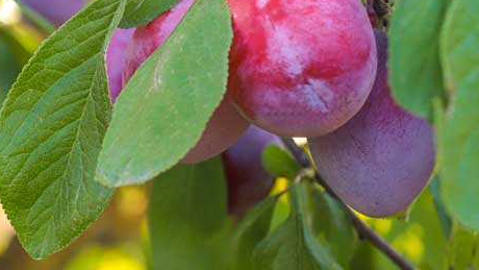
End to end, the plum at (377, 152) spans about 1.8 in.
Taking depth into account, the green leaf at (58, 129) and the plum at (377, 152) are 3.3 in apart.
